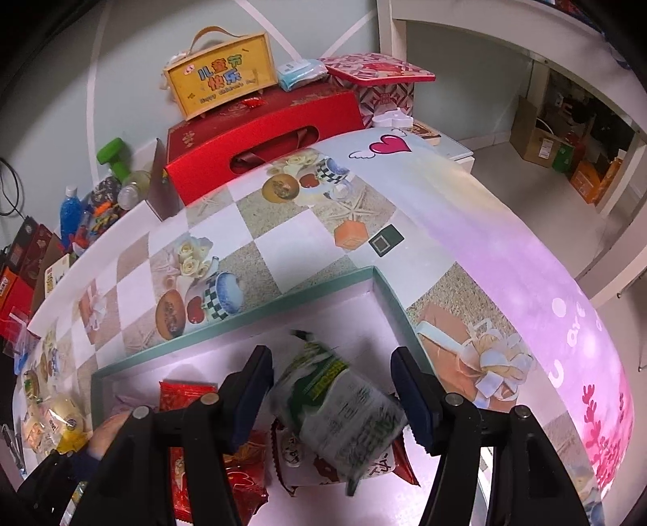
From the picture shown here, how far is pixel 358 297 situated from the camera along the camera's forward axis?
0.597 feet

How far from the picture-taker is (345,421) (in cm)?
9.1

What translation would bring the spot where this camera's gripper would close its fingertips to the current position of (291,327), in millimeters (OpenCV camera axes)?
(-27, -6, 50)

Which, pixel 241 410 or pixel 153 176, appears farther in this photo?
pixel 153 176

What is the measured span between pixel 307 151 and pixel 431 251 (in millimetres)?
214

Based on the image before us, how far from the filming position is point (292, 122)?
330mm

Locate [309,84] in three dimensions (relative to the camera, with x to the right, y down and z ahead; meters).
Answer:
(-0.036, -0.399, 0.377)

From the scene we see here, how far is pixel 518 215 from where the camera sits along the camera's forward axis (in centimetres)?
77.5

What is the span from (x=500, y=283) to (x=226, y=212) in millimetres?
280

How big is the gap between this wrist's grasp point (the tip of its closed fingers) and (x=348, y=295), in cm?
5.9

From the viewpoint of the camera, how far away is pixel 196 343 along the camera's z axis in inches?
6.60

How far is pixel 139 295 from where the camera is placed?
219mm

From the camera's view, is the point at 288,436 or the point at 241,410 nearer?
the point at 241,410

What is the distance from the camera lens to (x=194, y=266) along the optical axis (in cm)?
22.6

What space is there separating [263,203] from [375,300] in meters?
0.159

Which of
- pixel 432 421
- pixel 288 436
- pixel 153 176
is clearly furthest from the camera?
pixel 153 176

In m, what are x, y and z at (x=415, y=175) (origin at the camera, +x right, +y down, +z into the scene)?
(0.096, -0.120, 0.243)

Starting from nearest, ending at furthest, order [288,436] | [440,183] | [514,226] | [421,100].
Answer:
[288,436], [514,226], [440,183], [421,100]

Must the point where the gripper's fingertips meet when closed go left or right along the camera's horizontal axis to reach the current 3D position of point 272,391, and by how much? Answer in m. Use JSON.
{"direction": "left", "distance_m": 0.026}

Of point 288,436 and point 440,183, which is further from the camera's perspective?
point 440,183

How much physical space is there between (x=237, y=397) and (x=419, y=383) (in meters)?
0.067

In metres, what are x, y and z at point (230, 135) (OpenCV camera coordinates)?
(-0.146, -0.224, 0.303)

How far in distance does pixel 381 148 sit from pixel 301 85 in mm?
259

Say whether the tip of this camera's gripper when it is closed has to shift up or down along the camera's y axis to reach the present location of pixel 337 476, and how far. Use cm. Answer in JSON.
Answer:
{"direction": "down", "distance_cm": 6.7}

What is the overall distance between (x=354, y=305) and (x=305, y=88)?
43.8cm

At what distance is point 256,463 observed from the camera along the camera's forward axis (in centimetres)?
10.5

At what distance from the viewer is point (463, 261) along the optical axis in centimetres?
18.7
